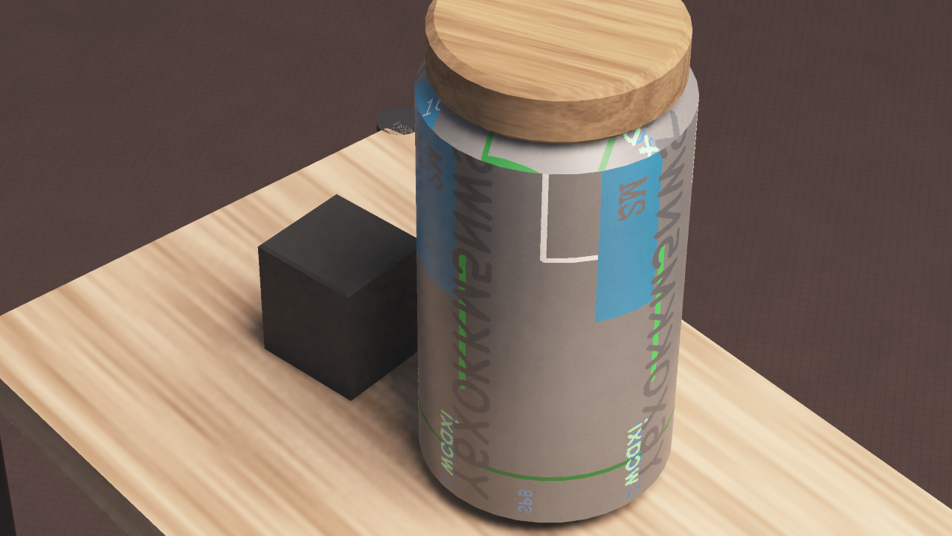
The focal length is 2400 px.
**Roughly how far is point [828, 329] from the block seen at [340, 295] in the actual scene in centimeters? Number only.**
188.0

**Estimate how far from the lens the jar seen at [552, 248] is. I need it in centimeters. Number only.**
54.7

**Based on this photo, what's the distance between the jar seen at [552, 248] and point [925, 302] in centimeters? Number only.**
200.0

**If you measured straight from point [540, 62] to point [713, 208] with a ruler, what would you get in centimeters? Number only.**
210.0

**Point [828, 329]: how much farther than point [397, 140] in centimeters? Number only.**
172.2

